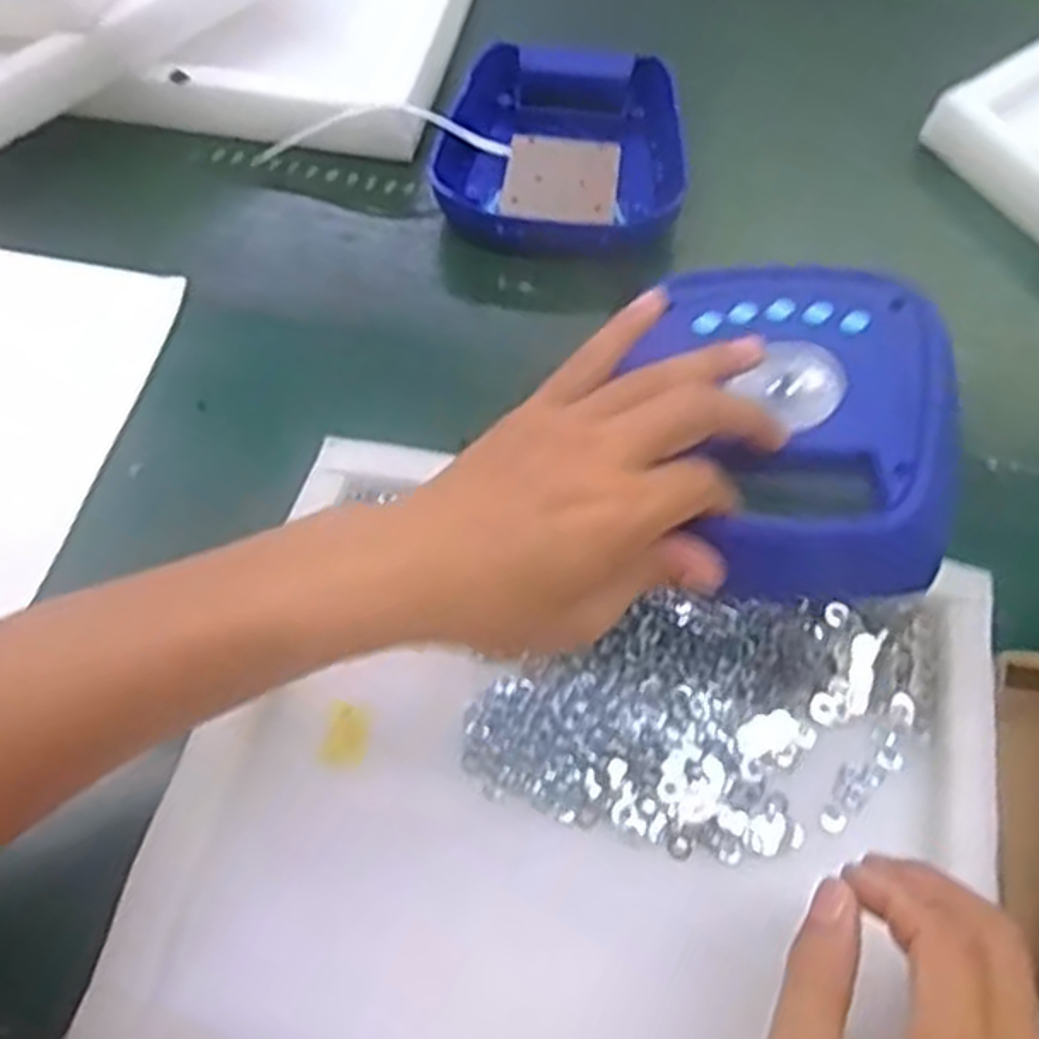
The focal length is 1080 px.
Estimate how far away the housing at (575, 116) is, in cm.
75.6
